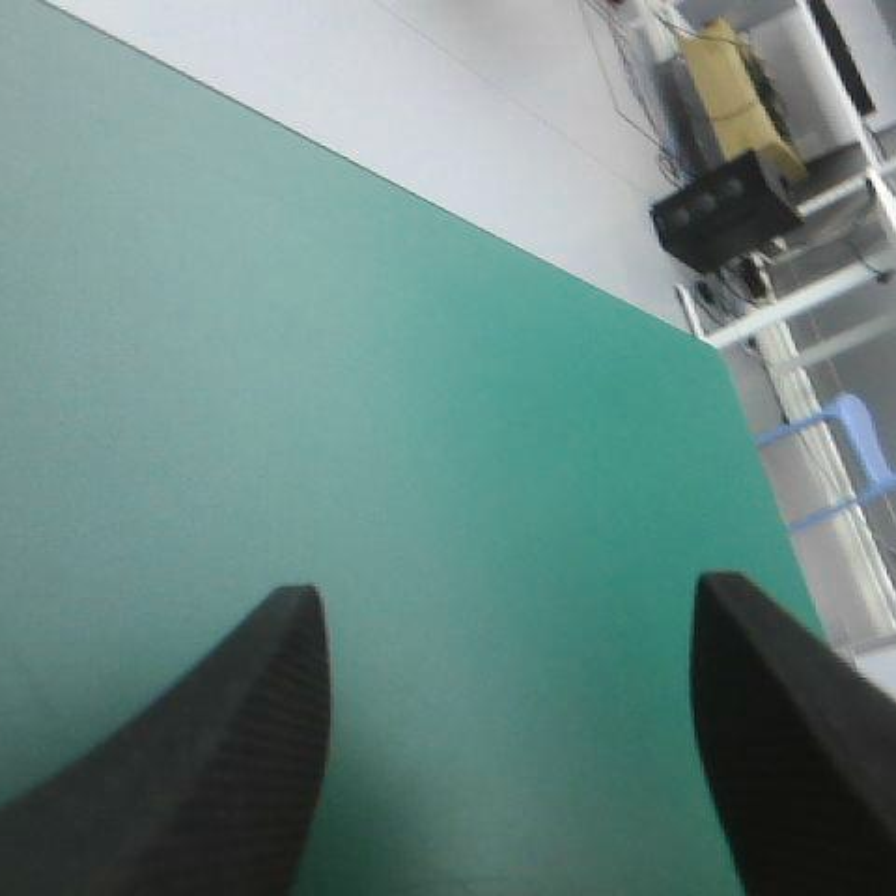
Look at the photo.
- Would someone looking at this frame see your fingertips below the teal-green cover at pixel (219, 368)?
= yes
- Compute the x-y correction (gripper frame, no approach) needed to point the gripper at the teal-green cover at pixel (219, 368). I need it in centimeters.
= left: 11.9 and down: 5.4
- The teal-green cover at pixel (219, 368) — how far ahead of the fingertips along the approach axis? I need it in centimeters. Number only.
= 27.4
